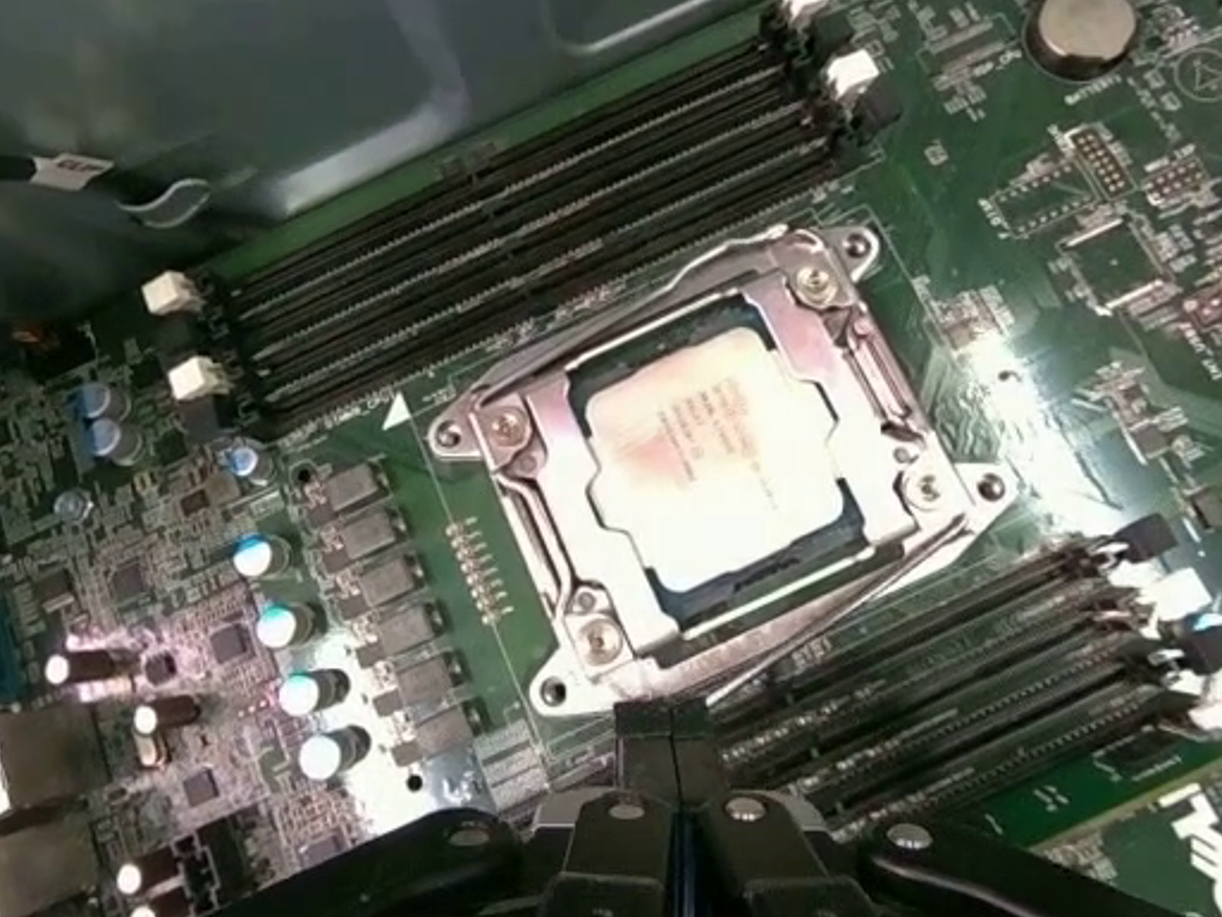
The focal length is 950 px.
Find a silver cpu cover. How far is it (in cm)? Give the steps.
Pixel: (717, 452)
Edge pixels: (622, 303), (800, 644)
Size in the image = sqrt((800 - 622)^2 + (644 - 303)^2) = 385 px
True size: about 7.6 cm
Distance from the camera = focal length * true size / size in the image = 950 * 7.6 / 385 = 18.8 cm
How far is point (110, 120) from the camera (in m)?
0.17
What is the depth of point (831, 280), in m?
0.19
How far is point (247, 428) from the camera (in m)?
0.19
